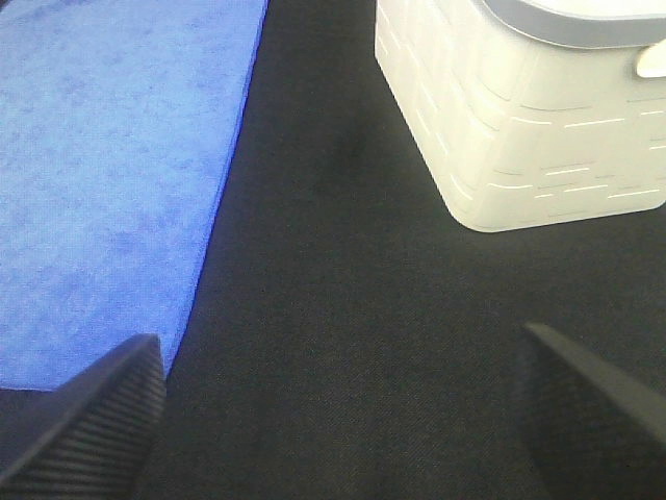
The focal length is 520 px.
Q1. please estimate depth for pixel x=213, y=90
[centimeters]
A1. It's about 56 centimeters away.

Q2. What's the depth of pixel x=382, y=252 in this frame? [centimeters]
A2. Its depth is about 42 centimeters.

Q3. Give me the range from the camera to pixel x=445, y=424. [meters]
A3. The camera is 0.34 meters from pixel x=445, y=424.

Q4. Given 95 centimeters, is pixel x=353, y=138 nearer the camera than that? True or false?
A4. true

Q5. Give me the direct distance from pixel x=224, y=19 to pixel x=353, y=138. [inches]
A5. About 10 inches, straight-line.

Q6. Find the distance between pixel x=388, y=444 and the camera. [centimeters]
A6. Estimated at 33 centimeters.

